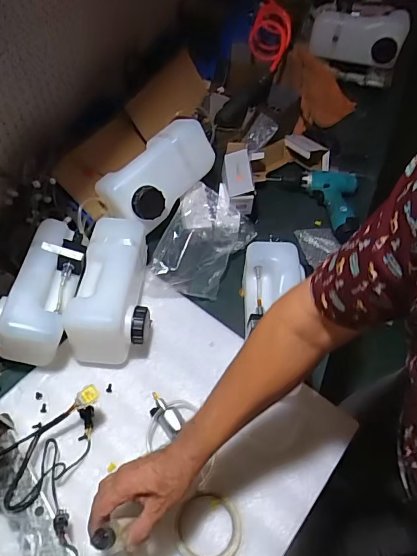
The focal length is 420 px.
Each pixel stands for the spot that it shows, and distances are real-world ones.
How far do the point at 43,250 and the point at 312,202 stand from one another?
622mm

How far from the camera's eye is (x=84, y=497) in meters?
0.648

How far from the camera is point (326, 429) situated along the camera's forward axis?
28.31 inches

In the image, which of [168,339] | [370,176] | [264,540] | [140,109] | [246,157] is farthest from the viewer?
[140,109]

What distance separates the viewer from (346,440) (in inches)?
27.86

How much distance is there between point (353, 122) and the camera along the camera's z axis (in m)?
1.219

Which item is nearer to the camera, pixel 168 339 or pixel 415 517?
pixel 415 517

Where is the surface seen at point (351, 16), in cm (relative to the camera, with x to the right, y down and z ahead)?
(41.8, -76.5, 123.1)

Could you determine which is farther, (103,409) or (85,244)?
(85,244)

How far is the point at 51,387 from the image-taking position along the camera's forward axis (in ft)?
2.456

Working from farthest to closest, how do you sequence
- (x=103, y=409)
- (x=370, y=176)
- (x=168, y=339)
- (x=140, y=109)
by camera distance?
(x=140, y=109)
(x=370, y=176)
(x=168, y=339)
(x=103, y=409)

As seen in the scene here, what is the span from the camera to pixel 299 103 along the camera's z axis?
119.6cm

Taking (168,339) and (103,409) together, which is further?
(168,339)

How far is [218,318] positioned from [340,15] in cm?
98.3

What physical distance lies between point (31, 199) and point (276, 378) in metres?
0.700

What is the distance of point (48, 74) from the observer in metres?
0.924

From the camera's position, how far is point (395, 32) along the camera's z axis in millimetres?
1194

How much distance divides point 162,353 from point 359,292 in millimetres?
490

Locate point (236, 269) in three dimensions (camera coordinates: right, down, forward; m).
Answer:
(0.060, -0.017, 0.911)

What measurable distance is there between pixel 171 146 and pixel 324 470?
2.247 feet

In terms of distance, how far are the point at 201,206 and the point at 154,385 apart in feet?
1.294

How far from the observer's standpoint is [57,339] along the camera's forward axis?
70.3 cm

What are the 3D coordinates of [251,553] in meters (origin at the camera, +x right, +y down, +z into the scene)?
(0.064, 0.407, 0.623)
